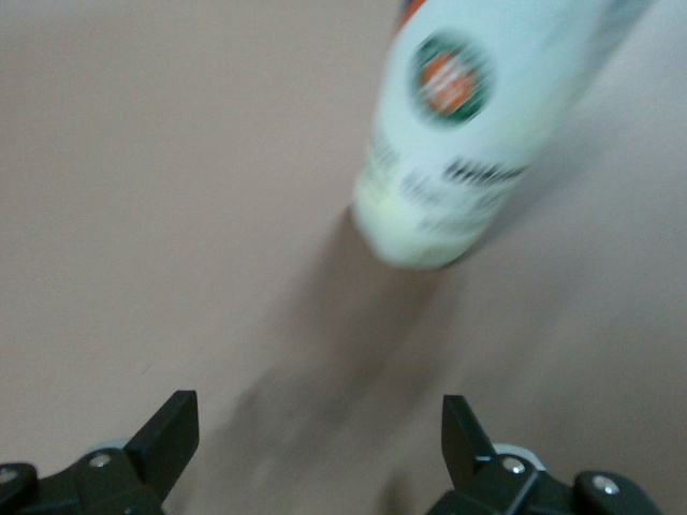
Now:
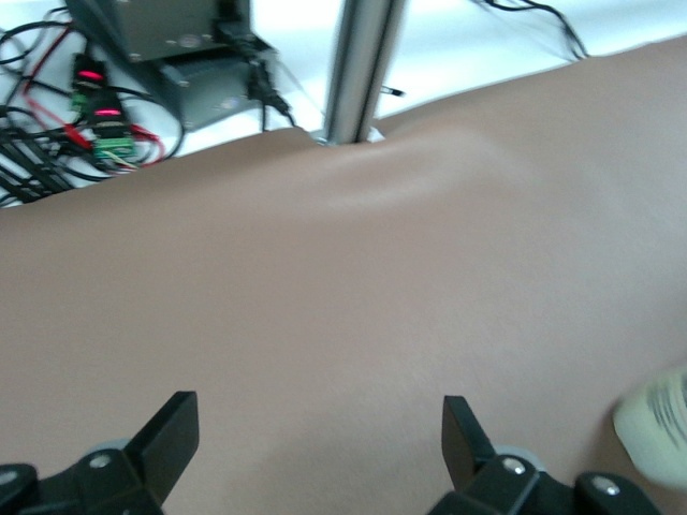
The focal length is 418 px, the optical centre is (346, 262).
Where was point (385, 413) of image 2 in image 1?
[20, 257]
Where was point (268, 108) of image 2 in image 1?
out of view
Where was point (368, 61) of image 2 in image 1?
out of view
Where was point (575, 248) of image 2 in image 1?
[334, 32]
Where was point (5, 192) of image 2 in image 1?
out of view
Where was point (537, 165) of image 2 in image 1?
out of view
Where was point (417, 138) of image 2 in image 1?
out of view
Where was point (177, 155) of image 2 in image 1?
out of view
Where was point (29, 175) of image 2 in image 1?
out of view
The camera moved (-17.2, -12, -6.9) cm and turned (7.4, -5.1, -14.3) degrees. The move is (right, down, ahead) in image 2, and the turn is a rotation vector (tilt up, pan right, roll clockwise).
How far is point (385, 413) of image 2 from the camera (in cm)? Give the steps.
Same point in image 1: (20, 257)
Lens distortion: small
Corrected for the turn = (20, 257) rotated by (-7.4, 5.1, 14.3) degrees = (81, 238)
Disparity in x = 81 - 385 = -304 px
Pixels from centre = 81 - 346 = -265 px
Depth = (focal length * move right - pixels from centre * move ahead) / disparity = (418 * (-17.2) - (-265) * (-6.9)) / (-304) = (-7189.6 - 1828.5) / (-304) = -9018.1 / (-304) = 29.7 cm
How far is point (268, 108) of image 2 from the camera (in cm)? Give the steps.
Same point in image 1: out of view, so can't triangulate
Depth: about 43.8 cm
